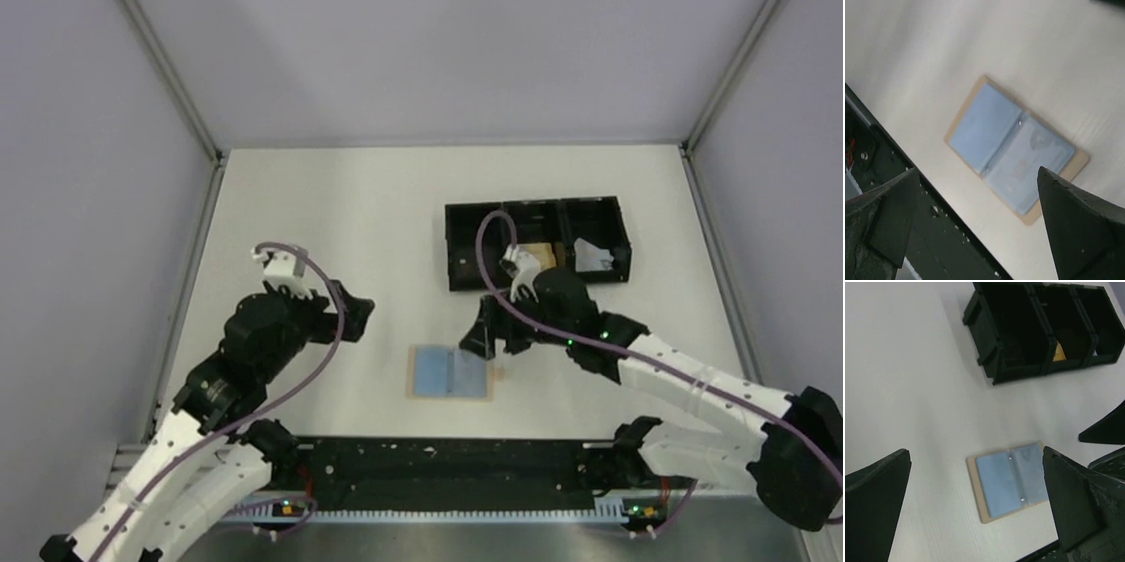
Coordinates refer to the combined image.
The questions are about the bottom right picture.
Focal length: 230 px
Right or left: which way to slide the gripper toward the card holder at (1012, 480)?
right
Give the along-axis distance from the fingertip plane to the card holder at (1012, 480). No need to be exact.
approx. 10 centimeters
